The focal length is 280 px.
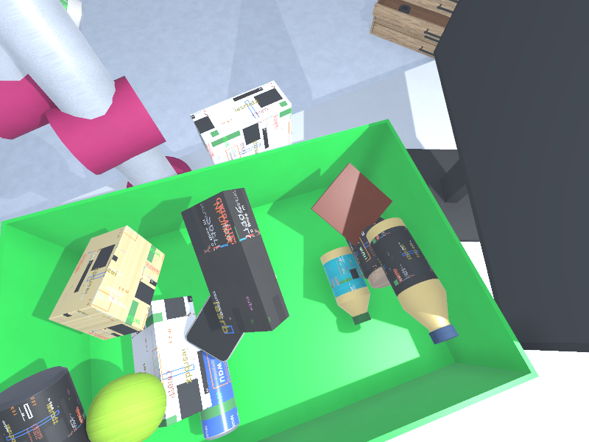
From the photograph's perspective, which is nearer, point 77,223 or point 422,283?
point 422,283

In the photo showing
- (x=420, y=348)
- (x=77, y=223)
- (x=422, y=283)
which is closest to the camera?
(x=422, y=283)

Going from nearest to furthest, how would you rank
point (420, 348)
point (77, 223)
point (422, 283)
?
point (422, 283) < point (77, 223) < point (420, 348)

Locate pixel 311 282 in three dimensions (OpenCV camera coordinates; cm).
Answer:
(3.3, 11.6, 53.3)

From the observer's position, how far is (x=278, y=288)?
0.359m

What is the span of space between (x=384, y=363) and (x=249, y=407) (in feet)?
0.770

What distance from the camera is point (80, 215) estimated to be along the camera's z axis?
0.433m

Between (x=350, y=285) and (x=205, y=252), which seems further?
(x=350, y=285)

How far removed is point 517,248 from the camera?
1.256 ft

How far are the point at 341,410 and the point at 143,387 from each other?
0.292m

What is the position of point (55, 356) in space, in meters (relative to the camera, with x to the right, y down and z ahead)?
(-0.349, 0.198, 0.413)

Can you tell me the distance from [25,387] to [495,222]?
61.8cm

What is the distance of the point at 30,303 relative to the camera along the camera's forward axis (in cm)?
39.9

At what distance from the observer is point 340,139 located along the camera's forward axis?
473 millimetres

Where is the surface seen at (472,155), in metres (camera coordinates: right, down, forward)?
(0.306, -0.113, 0.487)

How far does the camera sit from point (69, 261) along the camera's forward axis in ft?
1.645

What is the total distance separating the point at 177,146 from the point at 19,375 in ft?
4.457

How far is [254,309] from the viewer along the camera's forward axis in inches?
13.36

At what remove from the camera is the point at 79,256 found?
0.533 meters

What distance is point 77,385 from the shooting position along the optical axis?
43.8 centimetres

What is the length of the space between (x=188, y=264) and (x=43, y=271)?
21.3cm

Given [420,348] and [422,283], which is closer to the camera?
[422,283]

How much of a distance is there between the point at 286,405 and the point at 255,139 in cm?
43.9
